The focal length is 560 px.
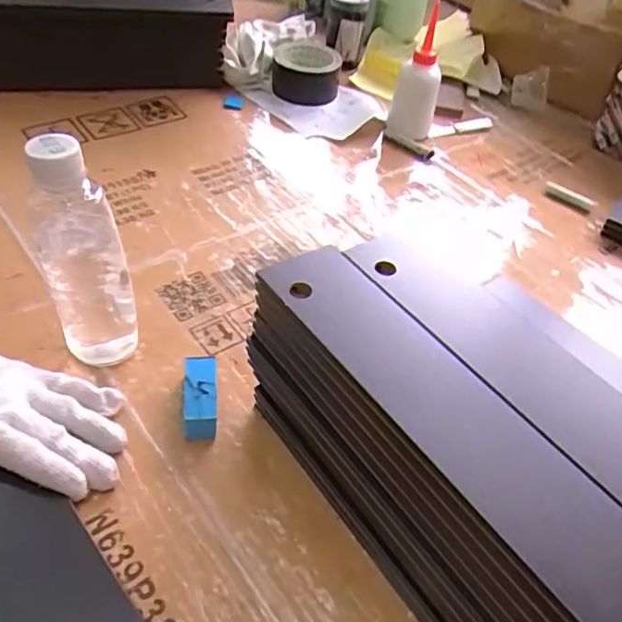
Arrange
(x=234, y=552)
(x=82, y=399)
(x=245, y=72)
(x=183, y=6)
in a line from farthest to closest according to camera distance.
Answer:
(x=245, y=72) → (x=183, y=6) → (x=82, y=399) → (x=234, y=552)

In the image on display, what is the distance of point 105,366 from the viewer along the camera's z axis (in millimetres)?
444

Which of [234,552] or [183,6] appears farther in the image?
[183,6]

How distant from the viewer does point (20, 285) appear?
0.486 metres

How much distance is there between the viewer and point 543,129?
0.773 m

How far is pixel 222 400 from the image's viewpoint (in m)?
0.443

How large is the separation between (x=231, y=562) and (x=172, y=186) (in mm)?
389

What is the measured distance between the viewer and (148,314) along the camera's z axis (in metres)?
0.489

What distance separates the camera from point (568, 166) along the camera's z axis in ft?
2.371

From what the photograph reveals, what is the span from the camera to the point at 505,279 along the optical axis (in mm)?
567

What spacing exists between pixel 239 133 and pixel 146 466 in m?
0.449

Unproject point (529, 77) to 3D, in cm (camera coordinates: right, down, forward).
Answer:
(29.8, -31.8, 76.0)

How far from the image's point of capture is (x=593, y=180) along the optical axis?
27.70 inches

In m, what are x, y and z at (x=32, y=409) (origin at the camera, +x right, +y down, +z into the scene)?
(-0.187, 0.066, 0.375)

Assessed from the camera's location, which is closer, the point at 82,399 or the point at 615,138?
the point at 82,399

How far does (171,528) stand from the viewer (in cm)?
37.0

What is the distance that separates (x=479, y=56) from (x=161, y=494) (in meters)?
0.738

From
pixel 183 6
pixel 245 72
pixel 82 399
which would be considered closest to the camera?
pixel 82 399

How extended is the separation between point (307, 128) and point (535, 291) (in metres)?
0.348

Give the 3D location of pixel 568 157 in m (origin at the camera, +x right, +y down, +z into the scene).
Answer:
(0.342, -0.203, 0.739)

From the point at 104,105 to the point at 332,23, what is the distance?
33.8 cm

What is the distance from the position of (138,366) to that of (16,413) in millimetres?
101

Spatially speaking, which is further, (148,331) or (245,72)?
(245,72)
